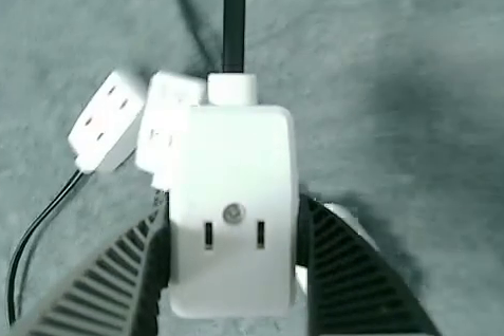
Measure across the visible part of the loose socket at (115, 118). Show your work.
True span ≈ 6.2 cm
Edge pixels: (80, 171), (142, 79)
Span in pixels = sqrt((142 - 80)^2 + (171 - 79)^2) = 111 px
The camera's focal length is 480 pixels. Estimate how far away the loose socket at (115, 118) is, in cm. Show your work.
Distance from the camera = focal length * true span / span in pixels = 480 * 6.2 / 111 = 26.8 cm
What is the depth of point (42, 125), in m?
0.328
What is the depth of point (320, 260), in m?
0.102
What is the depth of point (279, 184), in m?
0.115
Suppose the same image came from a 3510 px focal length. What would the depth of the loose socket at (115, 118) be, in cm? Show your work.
Distance from the camera = focal length * true span / span in pixels = 3510 * 6.2 / 111 = 196.1 cm
